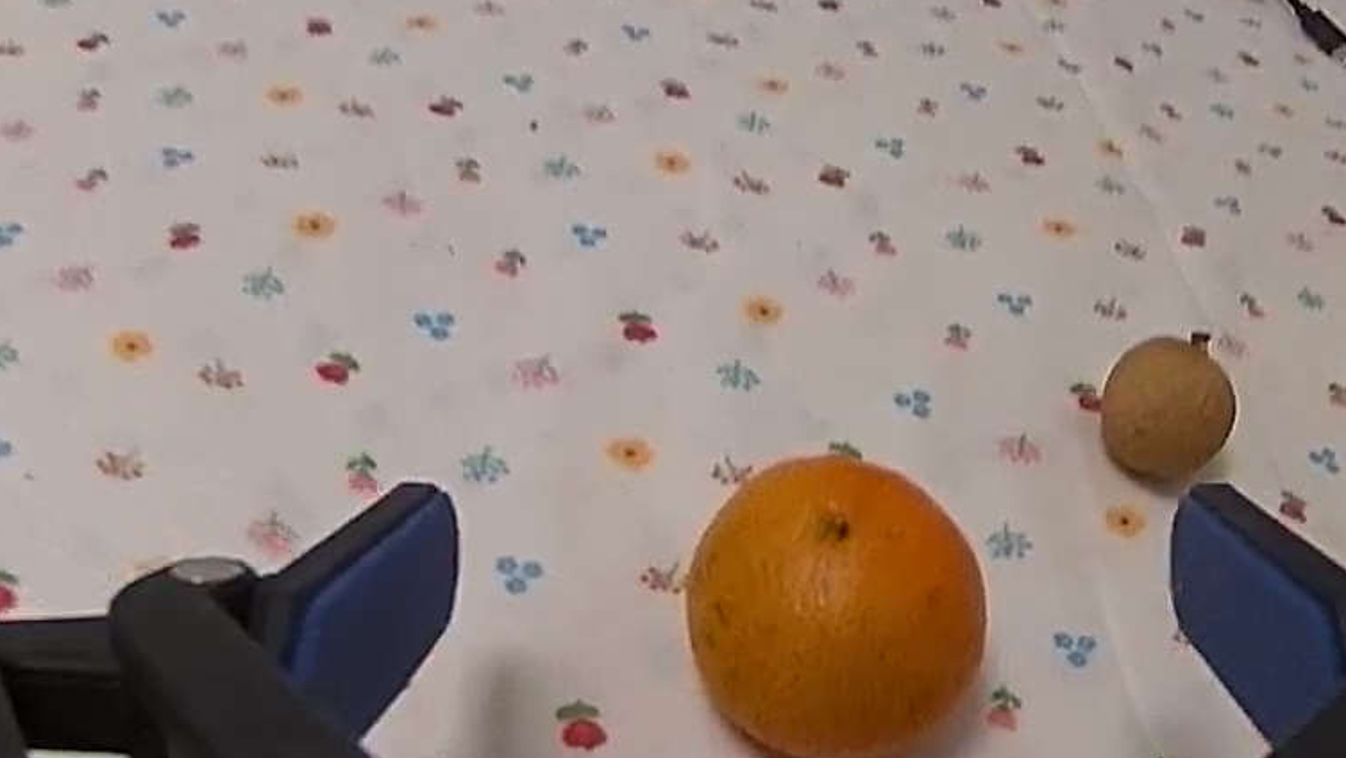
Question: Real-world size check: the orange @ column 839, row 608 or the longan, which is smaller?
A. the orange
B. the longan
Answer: B. the longan

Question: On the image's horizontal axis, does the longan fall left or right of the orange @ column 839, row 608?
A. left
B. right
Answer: B. right

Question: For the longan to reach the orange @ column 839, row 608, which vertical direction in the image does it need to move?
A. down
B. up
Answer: A. down

